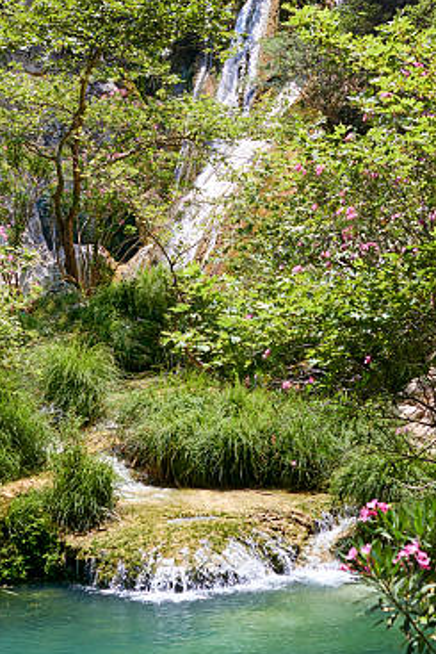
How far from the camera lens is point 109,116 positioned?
11.8 m

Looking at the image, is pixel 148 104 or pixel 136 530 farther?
pixel 148 104

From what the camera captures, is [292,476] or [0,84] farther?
[0,84]

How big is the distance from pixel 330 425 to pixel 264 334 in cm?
412

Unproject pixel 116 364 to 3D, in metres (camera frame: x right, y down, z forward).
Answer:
(-1.29, 0.47, 10.95)

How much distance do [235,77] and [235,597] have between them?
12.4m

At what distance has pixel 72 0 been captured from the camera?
11.1 meters

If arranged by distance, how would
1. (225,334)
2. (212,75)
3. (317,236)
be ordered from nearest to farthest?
1. (225,334)
2. (317,236)
3. (212,75)

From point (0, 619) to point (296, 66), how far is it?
11.0 metres

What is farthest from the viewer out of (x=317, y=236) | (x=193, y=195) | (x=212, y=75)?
(x=212, y=75)

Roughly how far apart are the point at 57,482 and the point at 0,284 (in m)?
2.17

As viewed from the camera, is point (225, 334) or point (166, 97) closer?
point (225, 334)

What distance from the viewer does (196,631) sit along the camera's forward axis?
617 centimetres

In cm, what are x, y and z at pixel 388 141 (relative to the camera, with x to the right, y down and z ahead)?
(98, -107, 493)

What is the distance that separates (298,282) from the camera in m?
4.86

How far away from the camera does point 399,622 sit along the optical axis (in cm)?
634

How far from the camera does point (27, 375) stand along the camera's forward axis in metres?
9.59

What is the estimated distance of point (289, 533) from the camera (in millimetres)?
7581

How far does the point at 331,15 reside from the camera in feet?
17.2

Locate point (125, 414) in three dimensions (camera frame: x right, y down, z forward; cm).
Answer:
(-99, 93, 929)

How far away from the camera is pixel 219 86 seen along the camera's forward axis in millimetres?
17262

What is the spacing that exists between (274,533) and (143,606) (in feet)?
4.53

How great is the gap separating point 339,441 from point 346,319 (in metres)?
4.27
